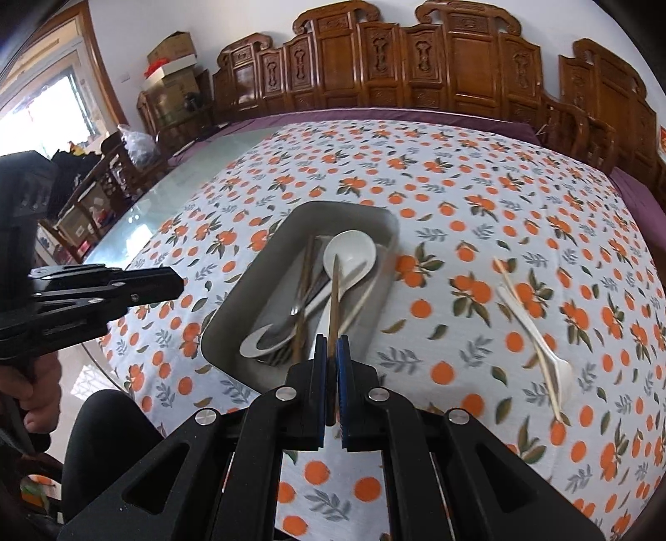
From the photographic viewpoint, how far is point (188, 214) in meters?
0.469

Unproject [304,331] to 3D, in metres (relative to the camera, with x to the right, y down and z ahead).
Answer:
(-0.025, 0.048, 0.236)

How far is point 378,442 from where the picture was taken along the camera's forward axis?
0.067m

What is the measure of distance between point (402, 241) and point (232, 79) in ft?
6.300

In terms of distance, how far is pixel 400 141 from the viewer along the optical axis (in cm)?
49.4

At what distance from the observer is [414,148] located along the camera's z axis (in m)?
0.459

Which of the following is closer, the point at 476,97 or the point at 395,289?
the point at 395,289

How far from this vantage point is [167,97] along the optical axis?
4.034 ft

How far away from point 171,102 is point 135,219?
1.475 m

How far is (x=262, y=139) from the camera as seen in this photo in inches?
26.96

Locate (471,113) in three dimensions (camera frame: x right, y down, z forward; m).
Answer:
(0.665, -0.796, 0.890)

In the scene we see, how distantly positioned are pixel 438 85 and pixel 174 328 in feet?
4.489

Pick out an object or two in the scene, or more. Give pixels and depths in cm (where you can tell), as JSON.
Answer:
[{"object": "metal tray", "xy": [233, 308], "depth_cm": 23.0}, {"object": "pale chopstick", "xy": [546, 376]}, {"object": "white spoon", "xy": [350, 254], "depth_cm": 27.3}]

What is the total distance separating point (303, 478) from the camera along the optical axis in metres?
0.160

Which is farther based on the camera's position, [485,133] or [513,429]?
[485,133]

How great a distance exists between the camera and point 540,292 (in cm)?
21.5

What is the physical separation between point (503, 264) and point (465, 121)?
0.957m

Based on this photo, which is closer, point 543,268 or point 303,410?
point 303,410
